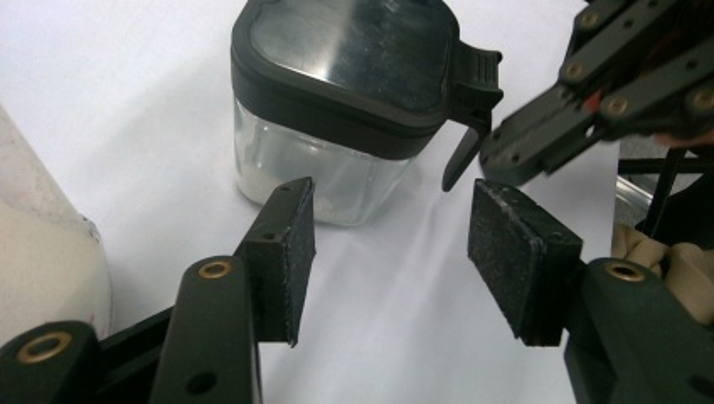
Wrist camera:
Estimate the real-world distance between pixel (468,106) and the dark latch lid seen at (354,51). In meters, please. About 0.050 m apart.
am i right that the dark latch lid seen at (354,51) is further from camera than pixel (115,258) Nope.
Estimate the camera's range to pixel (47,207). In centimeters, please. It's roughly 8.7 cm from the lens.
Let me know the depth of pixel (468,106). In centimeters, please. Maybe 13.8 cm.
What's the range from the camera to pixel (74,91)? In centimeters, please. Roughly 18.0 cm.
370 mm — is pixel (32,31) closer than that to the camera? Yep.
